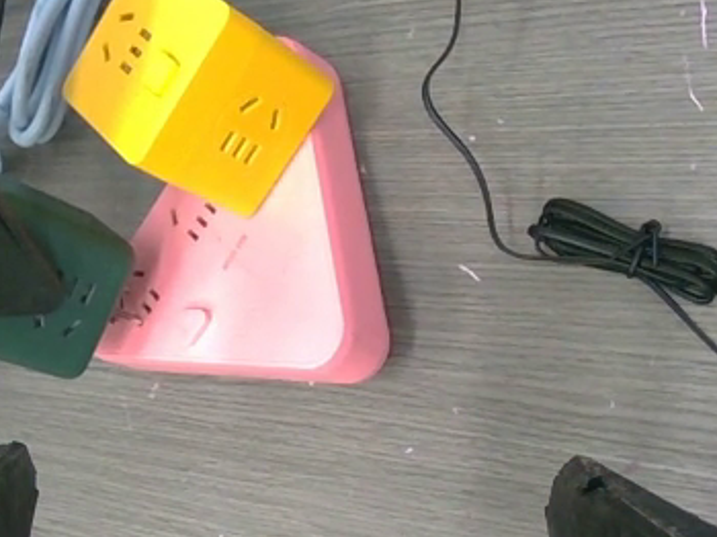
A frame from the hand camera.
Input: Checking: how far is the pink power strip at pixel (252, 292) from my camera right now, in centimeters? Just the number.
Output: 33
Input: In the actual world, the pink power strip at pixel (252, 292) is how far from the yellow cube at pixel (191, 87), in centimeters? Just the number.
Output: 8
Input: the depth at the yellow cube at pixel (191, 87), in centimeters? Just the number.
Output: 28
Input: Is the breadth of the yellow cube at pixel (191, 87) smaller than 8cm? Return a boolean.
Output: true
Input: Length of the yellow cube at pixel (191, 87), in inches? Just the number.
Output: 3
